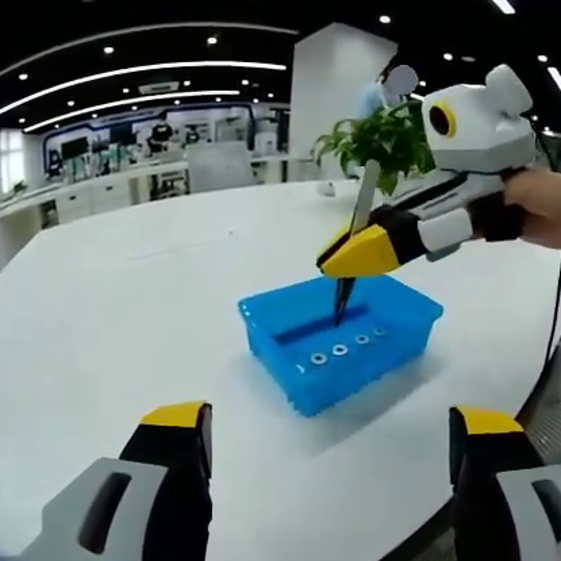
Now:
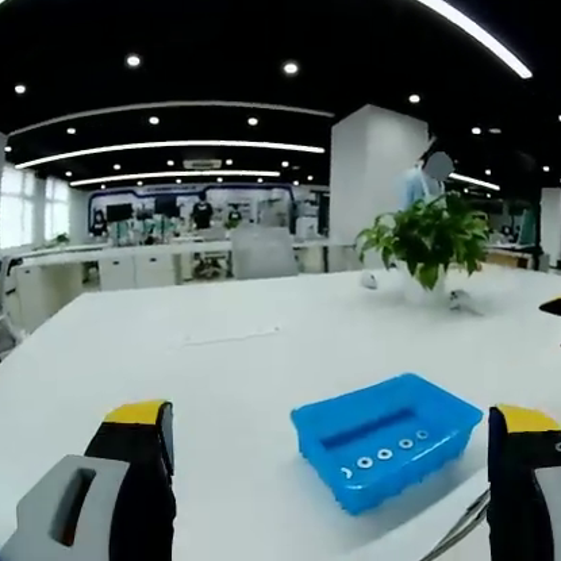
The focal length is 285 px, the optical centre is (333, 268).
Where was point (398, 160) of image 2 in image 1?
[362, 78]
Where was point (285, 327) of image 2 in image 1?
[240, 232]
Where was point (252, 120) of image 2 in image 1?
[211, 40]
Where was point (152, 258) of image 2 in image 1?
[108, 187]
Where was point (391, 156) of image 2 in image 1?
[355, 74]
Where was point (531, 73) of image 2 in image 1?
[514, 10]
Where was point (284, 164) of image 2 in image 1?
[244, 82]
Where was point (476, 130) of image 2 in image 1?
[448, 56]
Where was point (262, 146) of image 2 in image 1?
[222, 65]
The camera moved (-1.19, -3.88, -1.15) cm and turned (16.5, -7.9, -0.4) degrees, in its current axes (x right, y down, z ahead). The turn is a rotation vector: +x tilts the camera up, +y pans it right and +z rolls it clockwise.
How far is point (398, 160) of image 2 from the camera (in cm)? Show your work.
Match in image 1: (362, 78)
Lens distortion: too large to triangulate
Estimated depth ≈ 311.4 cm
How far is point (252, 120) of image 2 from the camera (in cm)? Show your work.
Match in image 1: (211, 40)
Lens distortion: too large to triangulate
Estimated depth ≈ 376.6 cm
